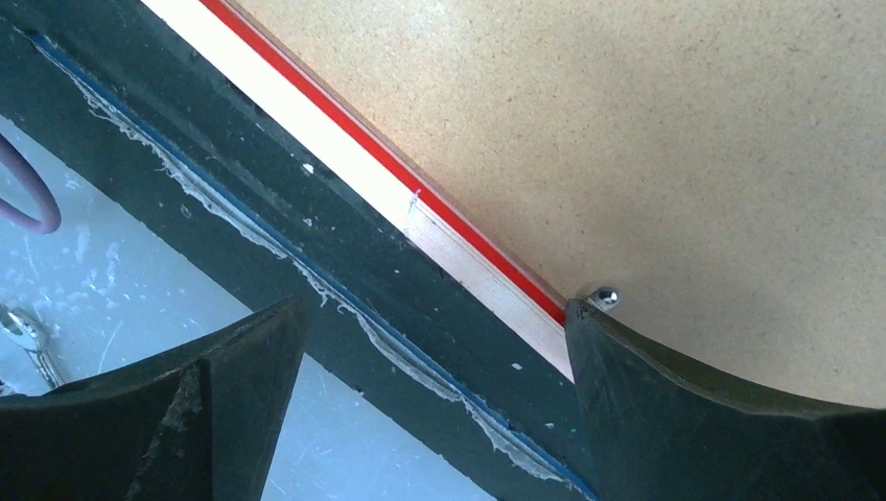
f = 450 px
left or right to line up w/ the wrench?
Left
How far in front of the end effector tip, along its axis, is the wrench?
0.092 m
